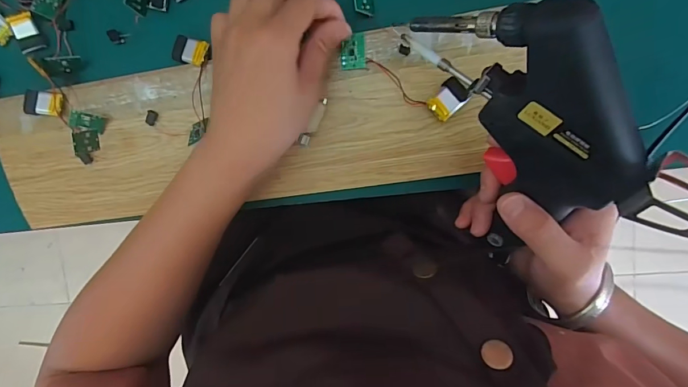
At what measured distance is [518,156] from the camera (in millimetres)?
241

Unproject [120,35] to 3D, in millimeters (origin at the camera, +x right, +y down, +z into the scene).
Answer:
(-190, -134, 315)

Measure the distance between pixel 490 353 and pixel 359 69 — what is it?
21.2cm

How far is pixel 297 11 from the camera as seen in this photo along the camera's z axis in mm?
244

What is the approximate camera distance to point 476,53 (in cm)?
30.0

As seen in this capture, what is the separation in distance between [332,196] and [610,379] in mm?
211

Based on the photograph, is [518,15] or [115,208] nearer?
[518,15]

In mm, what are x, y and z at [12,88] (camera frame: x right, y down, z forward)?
(-298, -95, 328)

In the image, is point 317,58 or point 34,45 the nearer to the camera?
point 317,58

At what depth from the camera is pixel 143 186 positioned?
33.1cm

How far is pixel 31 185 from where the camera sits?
0.331 m

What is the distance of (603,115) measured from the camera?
196 mm

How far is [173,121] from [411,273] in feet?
0.742

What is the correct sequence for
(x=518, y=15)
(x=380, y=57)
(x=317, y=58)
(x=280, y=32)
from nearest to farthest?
(x=518, y=15) < (x=280, y=32) < (x=317, y=58) < (x=380, y=57)

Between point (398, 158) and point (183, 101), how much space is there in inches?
7.16

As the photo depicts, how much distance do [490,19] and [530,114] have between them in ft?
0.175

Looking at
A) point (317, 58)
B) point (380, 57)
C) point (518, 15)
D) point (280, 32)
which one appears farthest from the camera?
point (380, 57)

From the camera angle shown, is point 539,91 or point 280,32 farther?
point 280,32

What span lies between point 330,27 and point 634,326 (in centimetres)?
30.3

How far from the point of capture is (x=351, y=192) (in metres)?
0.335

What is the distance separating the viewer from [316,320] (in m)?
0.276

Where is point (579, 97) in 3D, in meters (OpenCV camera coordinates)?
(0.109, -0.046, 0.195)

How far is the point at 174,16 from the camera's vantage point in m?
0.315
